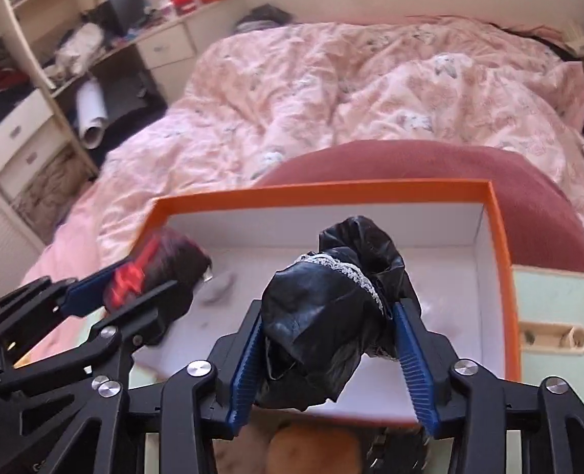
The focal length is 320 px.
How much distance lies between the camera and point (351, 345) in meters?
0.10

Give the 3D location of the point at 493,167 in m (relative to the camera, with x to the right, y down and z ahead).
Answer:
(0.177, -0.062, 0.234)

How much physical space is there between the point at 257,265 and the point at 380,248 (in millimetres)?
140

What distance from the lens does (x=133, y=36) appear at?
125.7 centimetres

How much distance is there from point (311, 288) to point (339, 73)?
748 mm

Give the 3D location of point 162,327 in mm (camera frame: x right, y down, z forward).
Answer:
(-58, 40, 128)

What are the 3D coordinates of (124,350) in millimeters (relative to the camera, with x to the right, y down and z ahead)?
(-67, 44, 106)

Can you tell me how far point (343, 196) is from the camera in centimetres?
19.0

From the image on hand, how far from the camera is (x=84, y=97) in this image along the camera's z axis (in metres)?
1.36

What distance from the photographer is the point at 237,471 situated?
142mm

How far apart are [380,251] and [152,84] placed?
1.68 m

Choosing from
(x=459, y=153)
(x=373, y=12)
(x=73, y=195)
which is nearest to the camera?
(x=459, y=153)

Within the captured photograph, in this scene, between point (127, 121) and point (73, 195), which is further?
point (73, 195)

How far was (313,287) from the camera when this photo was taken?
0.10 metres

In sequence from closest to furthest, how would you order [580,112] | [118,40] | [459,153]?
[459,153]
[580,112]
[118,40]

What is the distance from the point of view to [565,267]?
16.6 cm

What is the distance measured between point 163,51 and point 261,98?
2.722 feet

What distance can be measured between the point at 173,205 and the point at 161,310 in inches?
4.87

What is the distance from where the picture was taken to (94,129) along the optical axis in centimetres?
135.6

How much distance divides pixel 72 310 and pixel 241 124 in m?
0.71

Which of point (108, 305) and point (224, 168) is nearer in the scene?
point (108, 305)

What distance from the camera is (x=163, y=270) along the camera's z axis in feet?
0.53

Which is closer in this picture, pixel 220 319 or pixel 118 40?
pixel 220 319
